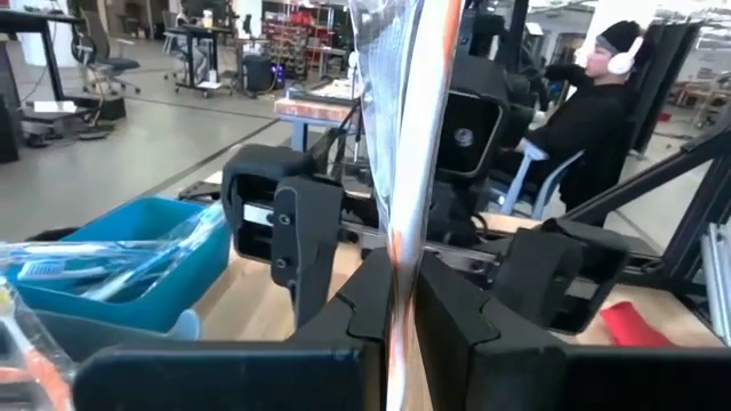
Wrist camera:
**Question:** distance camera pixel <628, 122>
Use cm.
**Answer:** 163.8 centimeters.

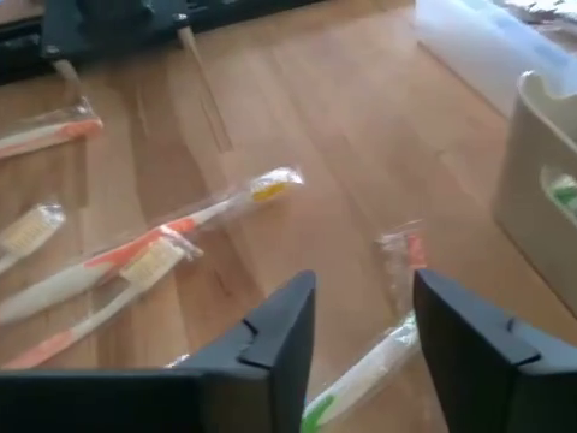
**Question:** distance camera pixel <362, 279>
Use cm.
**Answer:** 20.5 centimeters.

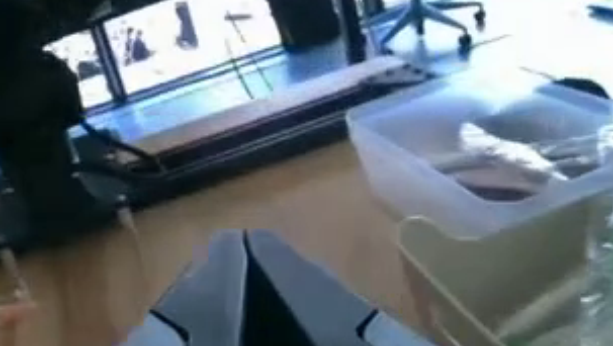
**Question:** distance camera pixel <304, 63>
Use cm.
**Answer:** 342.7 centimeters.

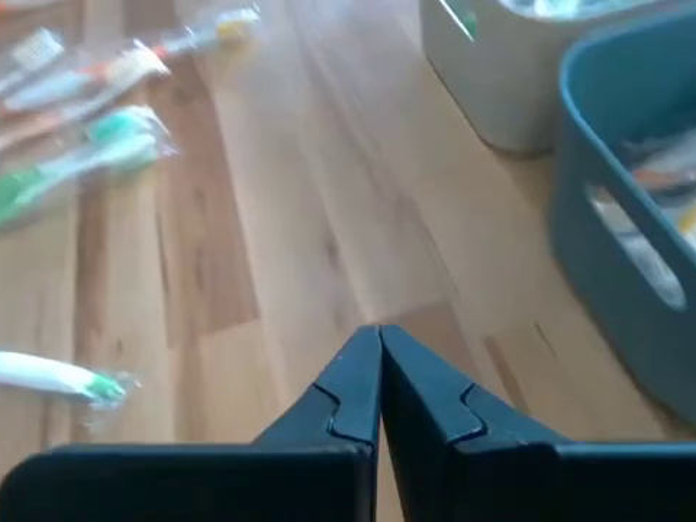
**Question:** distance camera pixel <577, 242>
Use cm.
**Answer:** 17.6 centimeters.

